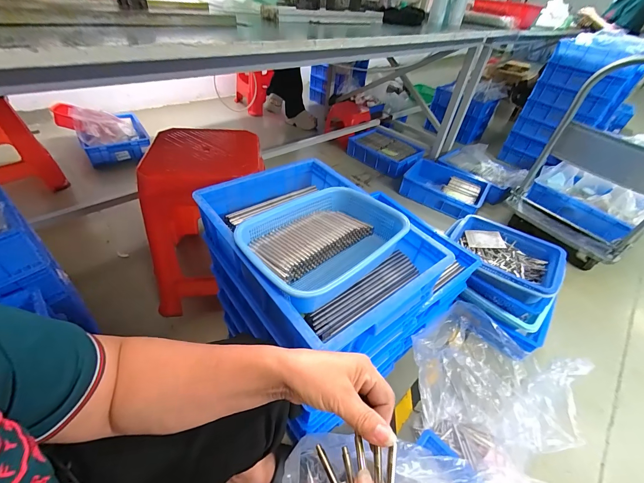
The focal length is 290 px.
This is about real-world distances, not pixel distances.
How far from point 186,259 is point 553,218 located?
1.542 meters

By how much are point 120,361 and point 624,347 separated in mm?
1396

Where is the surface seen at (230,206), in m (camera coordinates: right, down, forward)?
(-0.190, -0.073, 0.601)

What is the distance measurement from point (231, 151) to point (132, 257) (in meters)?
0.582

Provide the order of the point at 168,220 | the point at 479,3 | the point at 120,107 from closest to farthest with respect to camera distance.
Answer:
the point at 168,220
the point at 479,3
the point at 120,107

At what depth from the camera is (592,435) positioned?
78.7cm

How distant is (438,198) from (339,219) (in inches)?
41.15

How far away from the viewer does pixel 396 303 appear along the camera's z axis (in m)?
0.422

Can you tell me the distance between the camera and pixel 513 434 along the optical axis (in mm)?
554

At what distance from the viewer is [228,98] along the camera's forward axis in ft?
7.227

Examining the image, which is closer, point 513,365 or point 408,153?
point 513,365

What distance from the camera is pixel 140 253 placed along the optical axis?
1.043 meters

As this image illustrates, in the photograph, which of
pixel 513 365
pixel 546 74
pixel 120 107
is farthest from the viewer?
pixel 120 107

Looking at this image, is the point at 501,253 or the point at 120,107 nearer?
the point at 501,253

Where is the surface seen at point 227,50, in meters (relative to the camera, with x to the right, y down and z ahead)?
(-0.161, -0.326, 0.492)

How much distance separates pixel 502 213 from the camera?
1552mm

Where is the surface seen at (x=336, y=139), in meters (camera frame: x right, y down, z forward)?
(0.087, -0.620, 1.757)

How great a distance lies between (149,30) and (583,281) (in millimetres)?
1687

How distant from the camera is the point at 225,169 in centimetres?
71.7

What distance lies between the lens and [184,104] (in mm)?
1984

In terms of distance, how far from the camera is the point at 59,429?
246 millimetres

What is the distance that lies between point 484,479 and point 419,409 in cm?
35.5
